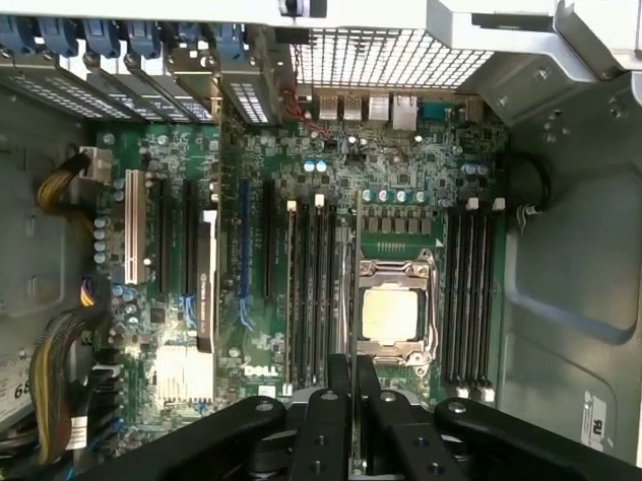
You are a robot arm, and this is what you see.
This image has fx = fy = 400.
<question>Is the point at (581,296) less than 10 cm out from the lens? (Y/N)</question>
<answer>N</answer>
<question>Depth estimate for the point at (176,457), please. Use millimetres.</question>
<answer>Maybe 78 mm.</answer>
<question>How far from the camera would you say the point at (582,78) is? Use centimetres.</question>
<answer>The depth is 17.9 cm.</answer>
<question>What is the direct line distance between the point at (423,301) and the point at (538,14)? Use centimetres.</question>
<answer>About 20.2 cm apart.</answer>
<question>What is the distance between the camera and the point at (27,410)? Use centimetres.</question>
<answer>Maybe 25.4 cm.</answer>
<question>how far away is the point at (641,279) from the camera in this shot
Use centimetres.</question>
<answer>About 17.8 cm from the camera.</answer>
